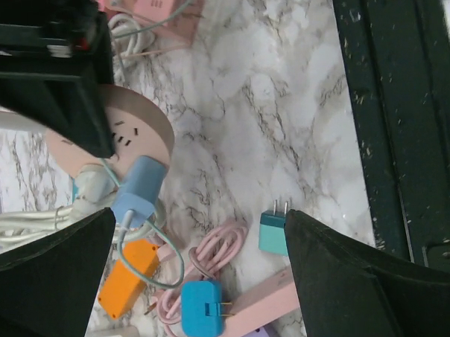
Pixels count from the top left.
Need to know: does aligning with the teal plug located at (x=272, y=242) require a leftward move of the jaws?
no

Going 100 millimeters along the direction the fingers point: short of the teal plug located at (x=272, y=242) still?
no

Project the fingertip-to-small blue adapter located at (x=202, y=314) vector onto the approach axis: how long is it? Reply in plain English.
The approach depth from the fingertips to the small blue adapter located at (x=202, y=314) is about 19 millimeters.

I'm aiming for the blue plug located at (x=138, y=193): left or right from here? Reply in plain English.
From the hand's current position, the blue plug located at (x=138, y=193) is to the left.

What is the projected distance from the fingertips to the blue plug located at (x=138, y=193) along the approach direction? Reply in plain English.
The fingertips would draw level with the blue plug located at (x=138, y=193) after a forward move of 49 millimeters.

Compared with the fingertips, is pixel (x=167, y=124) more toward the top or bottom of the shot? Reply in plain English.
Pixel (x=167, y=124) is closer to the top edge than the fingertips.

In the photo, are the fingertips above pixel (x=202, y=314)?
Yes.

